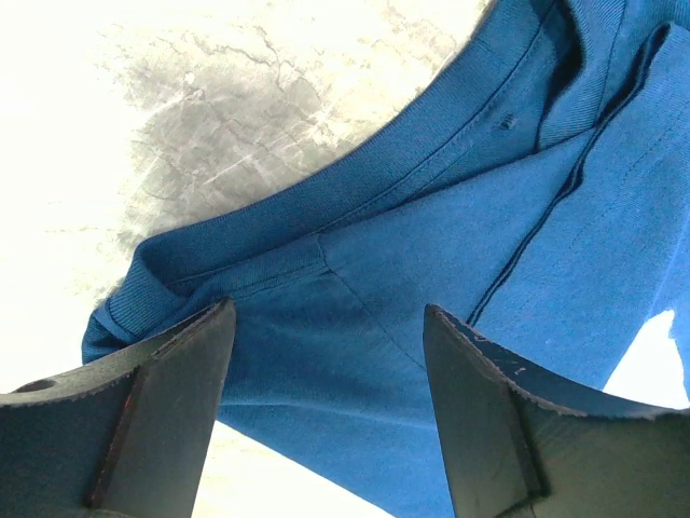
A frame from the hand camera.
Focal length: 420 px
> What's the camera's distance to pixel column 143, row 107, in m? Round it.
Around 0.12 m.
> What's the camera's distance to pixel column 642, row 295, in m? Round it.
Around 0.18 m.
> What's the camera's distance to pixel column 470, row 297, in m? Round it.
Around 0.18 m.
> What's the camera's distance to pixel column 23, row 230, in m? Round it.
Around 0.12 m.
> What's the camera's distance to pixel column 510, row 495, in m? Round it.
Around 0.07 m.
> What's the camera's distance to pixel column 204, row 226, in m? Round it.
Around 0.14 m.
